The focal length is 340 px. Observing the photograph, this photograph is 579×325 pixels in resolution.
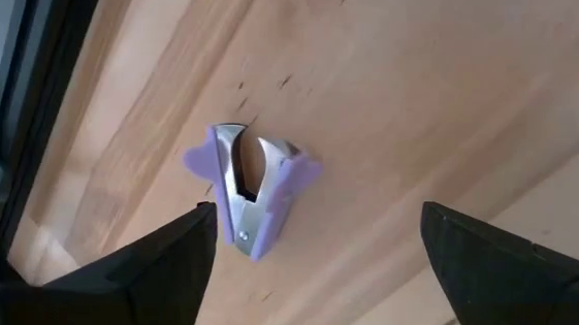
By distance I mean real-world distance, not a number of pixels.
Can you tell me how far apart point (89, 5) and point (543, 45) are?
0.17 m

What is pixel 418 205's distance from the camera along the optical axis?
11.7cm

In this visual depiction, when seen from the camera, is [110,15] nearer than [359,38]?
No

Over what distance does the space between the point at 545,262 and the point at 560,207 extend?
49mm

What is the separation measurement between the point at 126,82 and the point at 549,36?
0.16 meters

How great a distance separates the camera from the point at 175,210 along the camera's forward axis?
0.528 feet

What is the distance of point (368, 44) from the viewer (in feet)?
0.36

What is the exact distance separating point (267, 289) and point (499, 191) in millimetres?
102

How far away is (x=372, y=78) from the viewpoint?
0.11m

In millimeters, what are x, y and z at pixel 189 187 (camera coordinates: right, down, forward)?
(-46, 11, 154)

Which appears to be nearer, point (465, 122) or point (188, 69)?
point (465, 122)

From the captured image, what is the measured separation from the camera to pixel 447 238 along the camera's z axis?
0.09 m

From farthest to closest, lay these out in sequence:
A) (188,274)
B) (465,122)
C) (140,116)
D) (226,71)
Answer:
1. (140,116)
2. (226,71)
3. (465,122)
4. (188,274)

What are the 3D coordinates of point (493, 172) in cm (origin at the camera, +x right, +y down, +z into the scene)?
(6.6, 0.3, 10.6)

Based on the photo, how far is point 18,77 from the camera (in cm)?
15.8

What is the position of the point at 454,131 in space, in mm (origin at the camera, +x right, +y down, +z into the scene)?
(54, -10, 107)

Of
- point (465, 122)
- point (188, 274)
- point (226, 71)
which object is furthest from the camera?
point (226, 71)

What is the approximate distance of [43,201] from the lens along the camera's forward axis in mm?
198

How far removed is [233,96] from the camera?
0.13 metres

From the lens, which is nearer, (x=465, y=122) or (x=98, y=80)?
(x=465, y=122)

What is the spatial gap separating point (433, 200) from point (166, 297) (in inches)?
3.52

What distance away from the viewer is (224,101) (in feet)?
0.45

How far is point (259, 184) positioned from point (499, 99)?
0.09 metres
